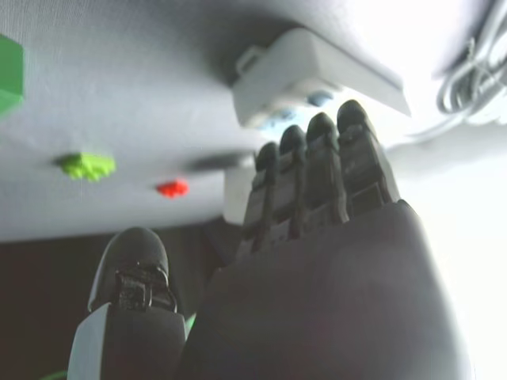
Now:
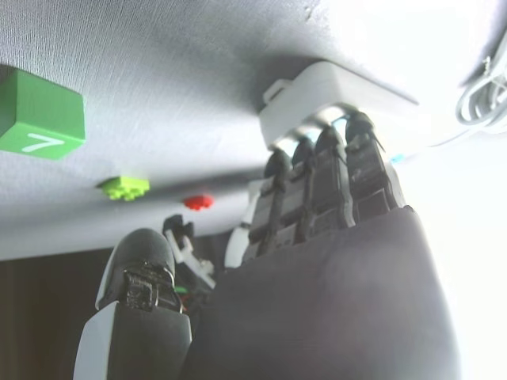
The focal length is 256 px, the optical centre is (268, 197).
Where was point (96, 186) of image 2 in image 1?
[53, 162]
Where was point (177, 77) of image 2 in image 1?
[134, 31]
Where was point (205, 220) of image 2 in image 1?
[179, 209]
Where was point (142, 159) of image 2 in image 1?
[104, 133]
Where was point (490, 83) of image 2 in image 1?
[474, 69]
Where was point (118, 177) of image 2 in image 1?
[78, 154]
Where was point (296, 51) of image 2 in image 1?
[270, 11]
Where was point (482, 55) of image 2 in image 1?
[466, 36]
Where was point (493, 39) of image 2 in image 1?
[477, 17]
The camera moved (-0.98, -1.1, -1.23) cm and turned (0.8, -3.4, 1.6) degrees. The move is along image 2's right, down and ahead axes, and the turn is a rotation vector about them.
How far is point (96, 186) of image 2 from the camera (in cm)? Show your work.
In image 1: (53, 162)
Lens distortion: small
Corrected for the turn = (53, 162) rotated by (-0.8, 3.4, -1.6) degrees = (77, 173)
Disparity in x = 77 - 96 = -19 px
Pixels from centre = 77 - 268 = -191 px
Depth = (focal length · move right - pixels from centre · move ahead) / disparity = (256 · (-0.98) - (-191) · (-1.23)) / (-19) = (-250.88 - 234.93) / (-19) = -485.81 / (-19) = 25.6 cm
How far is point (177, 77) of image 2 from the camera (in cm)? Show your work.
In image 1: (134, 31)
Lens distortion: small
Corrected for the turn = (134, 31) rotated by (-0.8, 3.4, -1.6) degrees = (150, 44)
Disparity in y = 44 - 77 = -33 px
Pixels from centre = 44 - 197 = -153 px
Depth = (focal length · move down - pixels from centre · move ahead) / disparity = (256 · (-1.1) - (-153) · (-1.23)) / (-33) = (-281.6 - 188.19) / (-33) = -469.79 / (-33) = 14.2 cm
